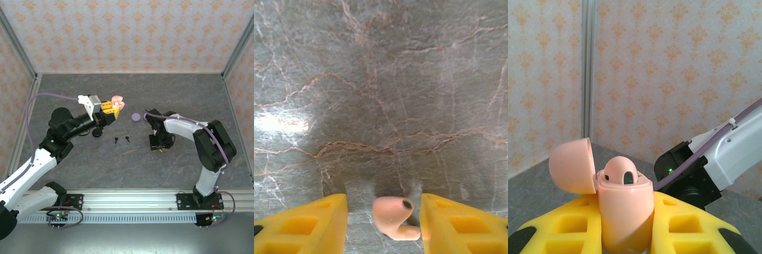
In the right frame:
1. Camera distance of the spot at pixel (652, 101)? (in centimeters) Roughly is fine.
Estimated at 78 cm.
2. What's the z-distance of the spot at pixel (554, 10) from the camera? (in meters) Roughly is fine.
About 0.65 m from the camera.
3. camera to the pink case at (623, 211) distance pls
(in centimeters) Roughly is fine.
Roughly 7 cm from the viewpoint.
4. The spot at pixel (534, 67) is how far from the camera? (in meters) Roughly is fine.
0.64 m.
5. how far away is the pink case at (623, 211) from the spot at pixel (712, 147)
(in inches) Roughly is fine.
Looks like 8 in.
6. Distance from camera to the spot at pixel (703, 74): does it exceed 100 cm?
No
